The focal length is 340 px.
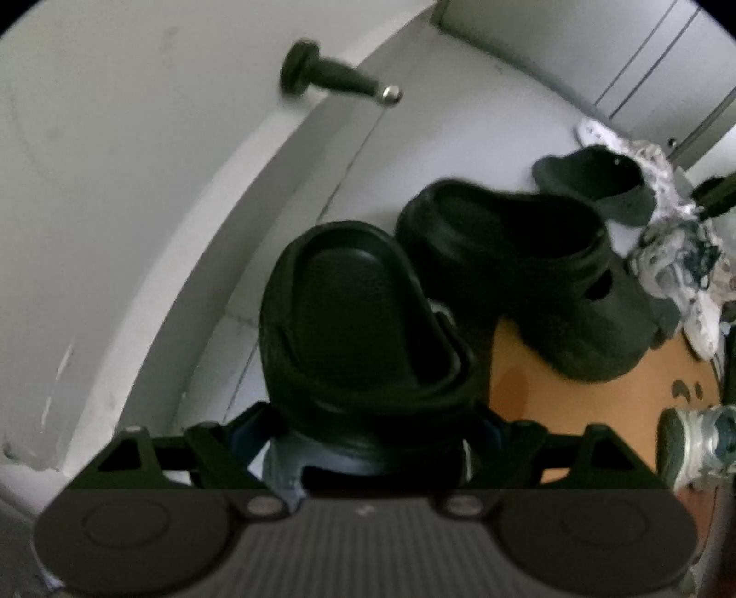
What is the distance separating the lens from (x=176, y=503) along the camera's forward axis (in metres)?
0.056

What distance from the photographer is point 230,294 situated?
0.226m

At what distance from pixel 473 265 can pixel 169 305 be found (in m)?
0.188

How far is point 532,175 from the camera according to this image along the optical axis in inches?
14.51

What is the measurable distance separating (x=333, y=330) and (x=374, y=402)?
63 millimetres

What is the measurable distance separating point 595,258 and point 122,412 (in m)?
0.278

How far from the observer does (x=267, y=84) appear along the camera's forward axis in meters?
0.156

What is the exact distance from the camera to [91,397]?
110mm

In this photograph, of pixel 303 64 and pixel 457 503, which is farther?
pixel 303 64

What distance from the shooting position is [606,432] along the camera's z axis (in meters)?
0.081

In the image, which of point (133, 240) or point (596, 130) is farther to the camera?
point (596, 130)

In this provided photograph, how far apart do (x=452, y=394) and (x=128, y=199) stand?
140 millimetres

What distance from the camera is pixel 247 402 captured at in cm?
20.5

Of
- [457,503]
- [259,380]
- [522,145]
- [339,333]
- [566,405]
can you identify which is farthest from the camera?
[522,145]

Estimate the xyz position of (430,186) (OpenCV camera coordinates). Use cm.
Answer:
(5.0, -10.5, 23.9)

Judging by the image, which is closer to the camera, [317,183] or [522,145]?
[317,183]

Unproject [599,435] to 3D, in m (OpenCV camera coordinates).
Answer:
(0.070, 0.033, 0.080)

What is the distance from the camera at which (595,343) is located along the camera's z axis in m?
0.230

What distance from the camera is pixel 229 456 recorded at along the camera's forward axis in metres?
0.081

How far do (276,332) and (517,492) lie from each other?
0.343 ft

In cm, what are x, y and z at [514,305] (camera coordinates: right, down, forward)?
(11.0, -1.5, 23.4)

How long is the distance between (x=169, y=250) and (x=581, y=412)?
1.127 feet

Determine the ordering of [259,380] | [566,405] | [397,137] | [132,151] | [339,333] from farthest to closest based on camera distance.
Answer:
[397,137] > [566,405] > [259,380] > [339,333] > [132,151]
